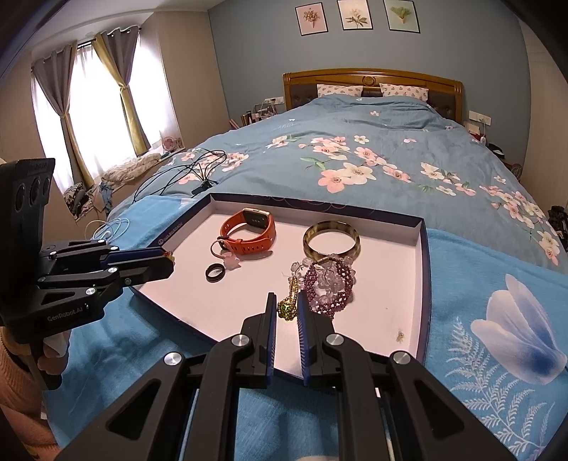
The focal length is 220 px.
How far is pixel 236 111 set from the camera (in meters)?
2.436

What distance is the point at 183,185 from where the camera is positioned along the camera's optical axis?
71.9cm

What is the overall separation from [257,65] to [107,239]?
2.580 meters

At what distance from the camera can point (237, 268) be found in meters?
0.229

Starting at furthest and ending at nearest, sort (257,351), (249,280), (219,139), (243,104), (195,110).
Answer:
(243,104) > (195,110) > (219,139) > (249,280) > (257,351)

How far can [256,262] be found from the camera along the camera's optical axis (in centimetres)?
23.1

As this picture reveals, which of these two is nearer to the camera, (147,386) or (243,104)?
(147,386)

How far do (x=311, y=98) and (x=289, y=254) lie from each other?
217.4 cm

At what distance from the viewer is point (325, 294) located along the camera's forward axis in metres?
0.178

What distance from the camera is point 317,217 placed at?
258 millimetres

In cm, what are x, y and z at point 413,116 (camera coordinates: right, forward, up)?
(90.6, 115.3, 91.9)

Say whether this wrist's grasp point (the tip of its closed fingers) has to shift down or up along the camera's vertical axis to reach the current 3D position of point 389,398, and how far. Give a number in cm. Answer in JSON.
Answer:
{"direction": "down", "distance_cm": 1.7}

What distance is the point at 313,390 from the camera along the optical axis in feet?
0.417

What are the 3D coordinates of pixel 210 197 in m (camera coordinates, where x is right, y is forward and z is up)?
(-0.116, 0.320, 0.075)

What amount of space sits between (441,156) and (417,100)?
1065 mm

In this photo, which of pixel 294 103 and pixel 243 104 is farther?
pixel 243 104

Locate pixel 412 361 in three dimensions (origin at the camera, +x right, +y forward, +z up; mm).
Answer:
(46, 61, -42)

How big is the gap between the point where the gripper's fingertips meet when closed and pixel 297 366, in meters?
0.055

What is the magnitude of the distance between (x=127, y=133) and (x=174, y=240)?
2.532 meters

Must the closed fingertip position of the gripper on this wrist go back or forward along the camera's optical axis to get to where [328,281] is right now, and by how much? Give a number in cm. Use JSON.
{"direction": "forward", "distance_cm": 5.4}

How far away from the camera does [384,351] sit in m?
0.138

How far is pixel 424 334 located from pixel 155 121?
9.599ft

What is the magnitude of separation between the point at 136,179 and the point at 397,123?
228.0cm

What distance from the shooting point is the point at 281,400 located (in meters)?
0.125

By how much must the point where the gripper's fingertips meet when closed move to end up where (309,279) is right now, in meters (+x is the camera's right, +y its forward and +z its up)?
(0.020, 0.058, 0.007)

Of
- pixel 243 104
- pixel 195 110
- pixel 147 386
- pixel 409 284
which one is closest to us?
pixel 147 386

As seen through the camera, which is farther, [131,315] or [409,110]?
[409,110]
